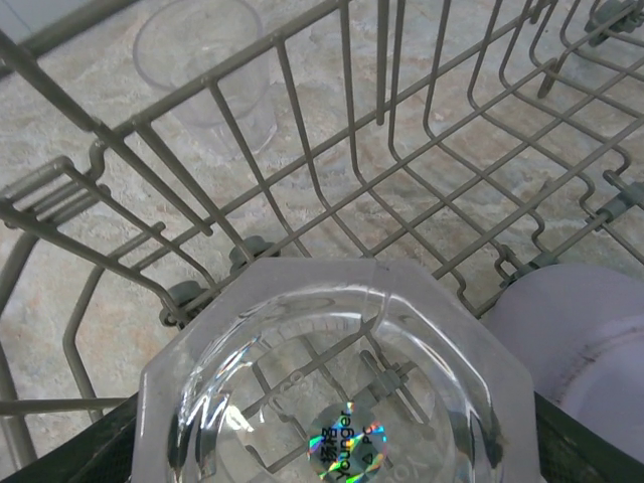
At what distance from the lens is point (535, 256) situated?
0.265 m

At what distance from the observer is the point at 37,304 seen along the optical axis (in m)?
0.285

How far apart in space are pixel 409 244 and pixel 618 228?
0.143 meters

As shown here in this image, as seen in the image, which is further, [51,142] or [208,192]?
[51,142]

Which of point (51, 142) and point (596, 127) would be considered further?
point (51, 142)

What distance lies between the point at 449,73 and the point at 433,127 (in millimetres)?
57

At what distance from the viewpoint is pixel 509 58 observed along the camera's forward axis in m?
0.330

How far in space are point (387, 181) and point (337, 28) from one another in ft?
0.550

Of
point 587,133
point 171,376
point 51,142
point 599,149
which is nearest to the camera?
point 171,376

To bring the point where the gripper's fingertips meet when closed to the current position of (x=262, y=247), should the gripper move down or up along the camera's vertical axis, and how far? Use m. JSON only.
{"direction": "up", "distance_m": 0.031}

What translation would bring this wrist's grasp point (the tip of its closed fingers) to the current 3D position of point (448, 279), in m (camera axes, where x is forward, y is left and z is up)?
(0.170, -0.080, 0.010)

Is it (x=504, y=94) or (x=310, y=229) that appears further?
(x=504, y=94)

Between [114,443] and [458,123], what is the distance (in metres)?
0.307

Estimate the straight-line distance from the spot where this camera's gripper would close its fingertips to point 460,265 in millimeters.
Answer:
196

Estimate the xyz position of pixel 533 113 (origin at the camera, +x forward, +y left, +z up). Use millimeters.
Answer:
(307, -164, 101)

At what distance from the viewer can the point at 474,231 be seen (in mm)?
276

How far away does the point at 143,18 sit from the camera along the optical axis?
15.40 inches

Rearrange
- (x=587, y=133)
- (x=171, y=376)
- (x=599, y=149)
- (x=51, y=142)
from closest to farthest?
(x=171, y=376) → (x=599, y=149) → (x=587, y=133) → (x=51, y=142)

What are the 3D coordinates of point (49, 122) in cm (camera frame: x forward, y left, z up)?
(35.1, 24.9, 10.8)

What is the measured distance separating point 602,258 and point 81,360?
35.8 centimetres

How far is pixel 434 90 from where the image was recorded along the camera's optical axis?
32.4cm

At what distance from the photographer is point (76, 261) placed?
295mm

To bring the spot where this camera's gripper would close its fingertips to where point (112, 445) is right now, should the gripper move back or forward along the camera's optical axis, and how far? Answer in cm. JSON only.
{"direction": "back", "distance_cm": 3.1}

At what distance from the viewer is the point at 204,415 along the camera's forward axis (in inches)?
2.74

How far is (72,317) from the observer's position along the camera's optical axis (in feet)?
0.890

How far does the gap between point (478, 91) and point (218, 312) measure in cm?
31.3

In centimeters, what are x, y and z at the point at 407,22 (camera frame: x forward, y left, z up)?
(35.5, -7.4, 20.0)
